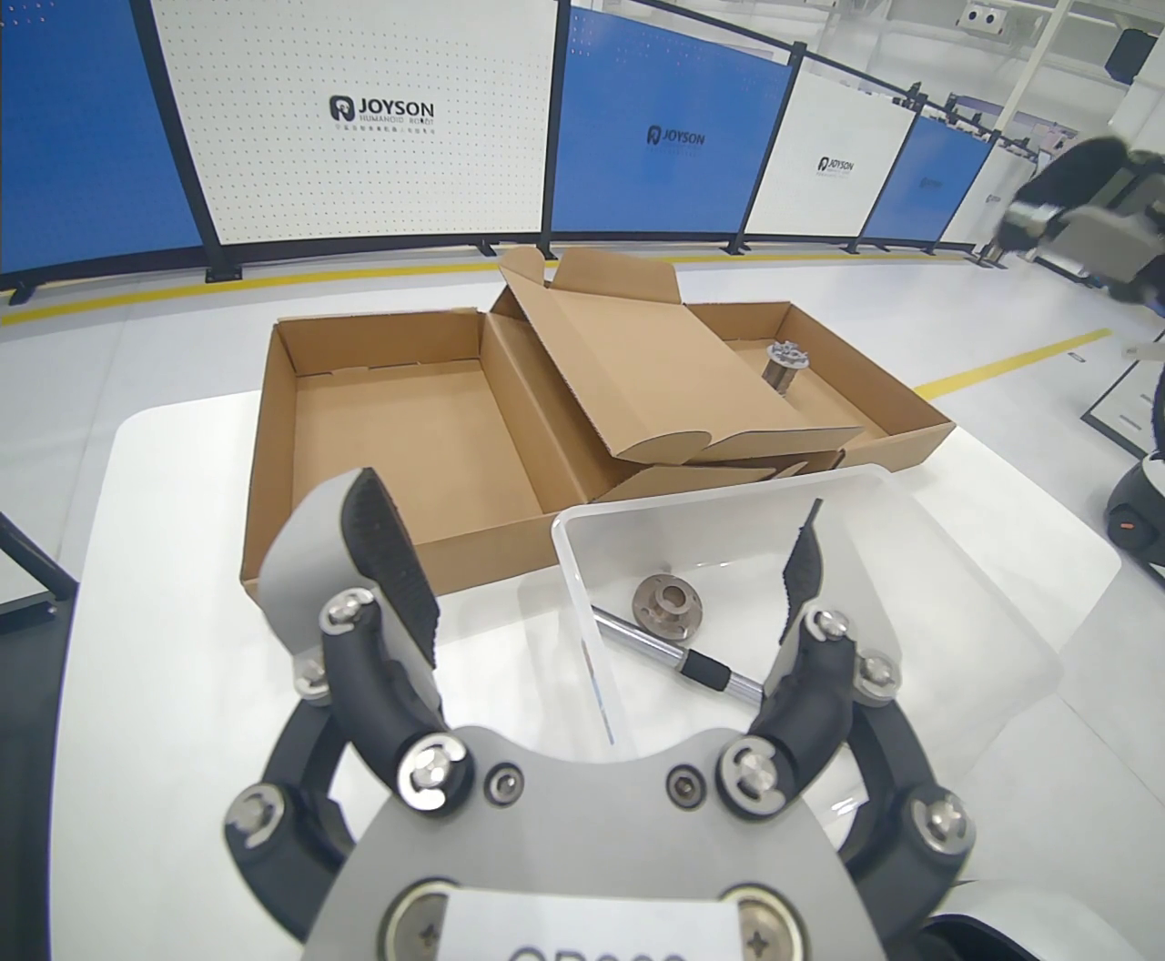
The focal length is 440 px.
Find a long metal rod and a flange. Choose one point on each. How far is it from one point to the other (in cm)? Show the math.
Long metal rod: at (676, 661), depth ≈ 32.4 cm
Flange: at (666, 602), depth ≈ 34.4 cm
Gap in the image plane ≈ 3.9 cm
Depth gap = 34.4 - 32.4 = 2.0 cm
Total distance = √(gap in the image plane² + depth gap²) = √(3.9² + 2.0²) = 4.4 cm
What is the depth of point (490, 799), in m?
0.06
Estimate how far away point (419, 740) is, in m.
0.07
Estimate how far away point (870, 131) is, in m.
2.41
